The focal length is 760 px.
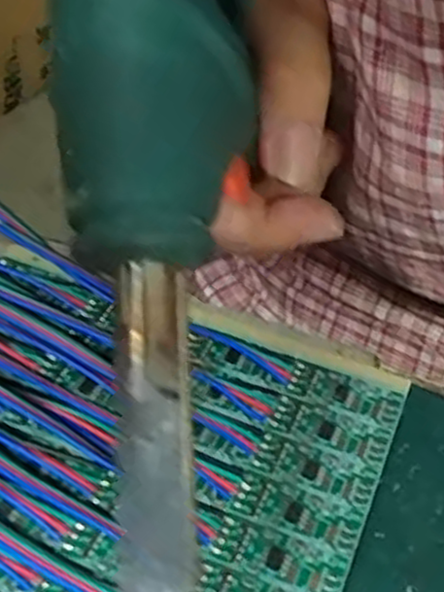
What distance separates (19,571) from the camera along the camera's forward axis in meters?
0.188

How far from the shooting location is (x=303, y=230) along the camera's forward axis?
0.222 metres

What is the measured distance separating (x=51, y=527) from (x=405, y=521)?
0.089m

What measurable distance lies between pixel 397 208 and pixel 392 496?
0.080m

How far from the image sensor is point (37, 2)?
1.376 metres

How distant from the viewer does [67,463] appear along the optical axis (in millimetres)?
204

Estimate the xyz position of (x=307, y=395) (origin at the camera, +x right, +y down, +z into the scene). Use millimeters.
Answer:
(24, 27, 213)

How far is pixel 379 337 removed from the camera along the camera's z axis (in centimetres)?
29.4

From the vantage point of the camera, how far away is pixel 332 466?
20.0 cm

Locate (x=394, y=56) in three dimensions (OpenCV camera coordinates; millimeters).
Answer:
(44, -61, 186)

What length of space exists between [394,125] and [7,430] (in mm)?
129

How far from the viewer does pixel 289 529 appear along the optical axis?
7.52 inches

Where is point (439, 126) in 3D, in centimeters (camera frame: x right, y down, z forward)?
(5.6, -4.3, 18.7)

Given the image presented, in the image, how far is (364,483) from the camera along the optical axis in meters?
0.197

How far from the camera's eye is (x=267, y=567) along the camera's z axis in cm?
18.6

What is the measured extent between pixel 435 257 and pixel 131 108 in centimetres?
11.9
